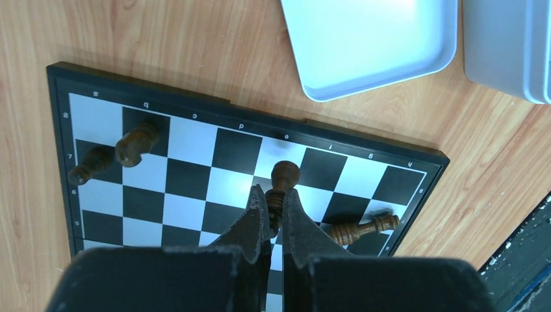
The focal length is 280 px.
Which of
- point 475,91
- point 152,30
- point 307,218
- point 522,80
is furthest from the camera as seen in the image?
point 475,91

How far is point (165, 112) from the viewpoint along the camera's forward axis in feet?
0.609

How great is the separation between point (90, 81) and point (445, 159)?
0.822ft

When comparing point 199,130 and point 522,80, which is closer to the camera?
point 522,80

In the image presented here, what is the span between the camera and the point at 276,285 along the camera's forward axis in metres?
0.108

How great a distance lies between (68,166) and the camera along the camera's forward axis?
0.203 meters

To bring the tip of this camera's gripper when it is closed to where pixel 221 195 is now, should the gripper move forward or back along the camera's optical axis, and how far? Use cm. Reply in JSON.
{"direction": "forward", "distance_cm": 6.8}

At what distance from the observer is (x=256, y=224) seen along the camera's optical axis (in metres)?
0.092

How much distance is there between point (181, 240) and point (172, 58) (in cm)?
14.6

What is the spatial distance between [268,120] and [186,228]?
116mm

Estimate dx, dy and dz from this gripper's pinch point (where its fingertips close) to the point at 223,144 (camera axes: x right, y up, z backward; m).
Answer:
(-0.039, 0.027, -0.048)

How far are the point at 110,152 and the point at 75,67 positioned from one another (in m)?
0.059

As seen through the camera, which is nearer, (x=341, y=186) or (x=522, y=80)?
(x=522, y=80)

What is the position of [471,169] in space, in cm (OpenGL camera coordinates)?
(15.9, -0.9, -23.2)

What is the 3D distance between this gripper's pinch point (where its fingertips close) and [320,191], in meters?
0.076

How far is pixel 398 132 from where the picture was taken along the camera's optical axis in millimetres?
214

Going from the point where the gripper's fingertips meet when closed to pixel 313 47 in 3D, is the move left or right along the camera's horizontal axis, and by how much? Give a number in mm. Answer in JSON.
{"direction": "right", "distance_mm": 23}

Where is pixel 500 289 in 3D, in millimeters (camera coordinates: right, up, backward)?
(242, -144, -305)

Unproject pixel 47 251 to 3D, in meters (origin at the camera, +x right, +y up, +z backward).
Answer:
(-0.220, -0.088, -0.262)

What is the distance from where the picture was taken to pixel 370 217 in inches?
9.11

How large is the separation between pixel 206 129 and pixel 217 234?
0.095 m

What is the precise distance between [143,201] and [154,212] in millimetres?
12

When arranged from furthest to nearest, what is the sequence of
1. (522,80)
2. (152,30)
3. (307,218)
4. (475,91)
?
(475,91) > (152,30) > (522,80) > (307,218)

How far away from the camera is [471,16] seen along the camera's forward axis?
16.9 centimetres

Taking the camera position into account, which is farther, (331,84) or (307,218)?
(331,84)

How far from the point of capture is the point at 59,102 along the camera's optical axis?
0.181 m

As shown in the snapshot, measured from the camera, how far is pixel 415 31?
0.179m
